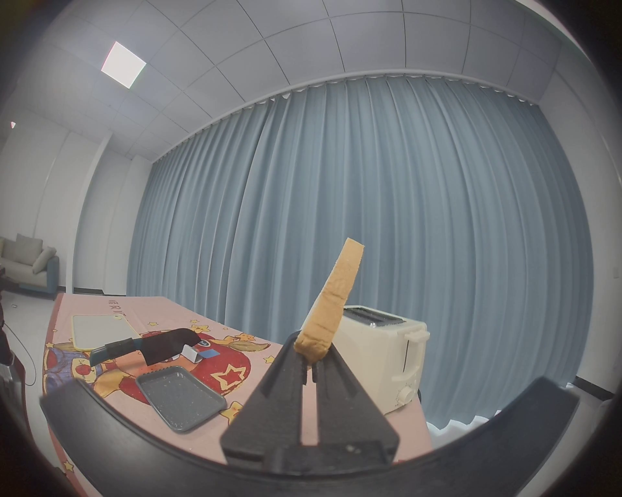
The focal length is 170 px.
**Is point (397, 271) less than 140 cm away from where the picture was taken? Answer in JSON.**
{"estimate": true}

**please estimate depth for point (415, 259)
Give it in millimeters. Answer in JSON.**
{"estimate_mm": 832}

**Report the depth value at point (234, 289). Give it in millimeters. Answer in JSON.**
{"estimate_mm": 1151}

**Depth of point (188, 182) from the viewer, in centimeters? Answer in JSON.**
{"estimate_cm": 170}

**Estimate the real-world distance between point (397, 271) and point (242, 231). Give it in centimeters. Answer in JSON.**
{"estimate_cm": 109}

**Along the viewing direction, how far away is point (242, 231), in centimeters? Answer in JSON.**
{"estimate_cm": 121}

